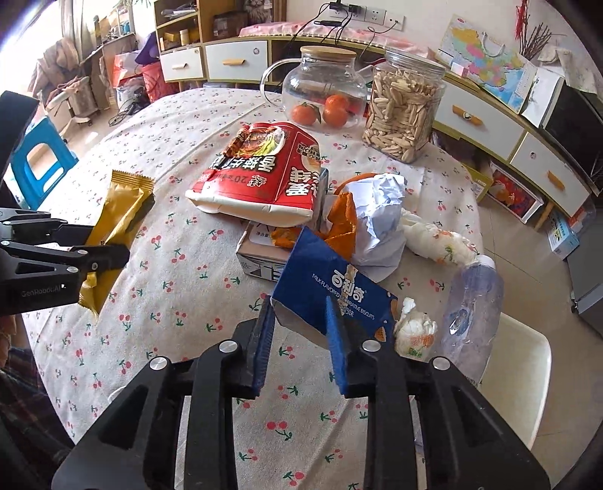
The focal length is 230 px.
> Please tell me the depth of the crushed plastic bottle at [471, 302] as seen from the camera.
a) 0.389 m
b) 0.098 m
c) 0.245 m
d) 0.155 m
d
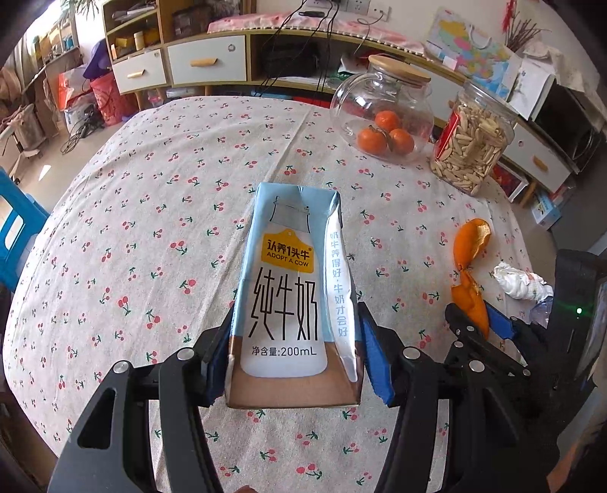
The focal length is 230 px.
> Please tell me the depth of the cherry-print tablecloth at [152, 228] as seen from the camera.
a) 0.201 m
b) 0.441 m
a
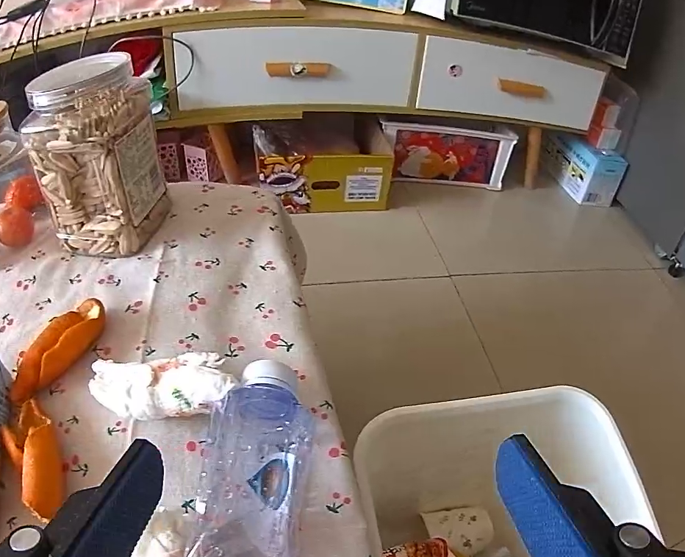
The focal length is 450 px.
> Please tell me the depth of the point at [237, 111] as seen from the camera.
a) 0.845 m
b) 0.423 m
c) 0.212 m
a
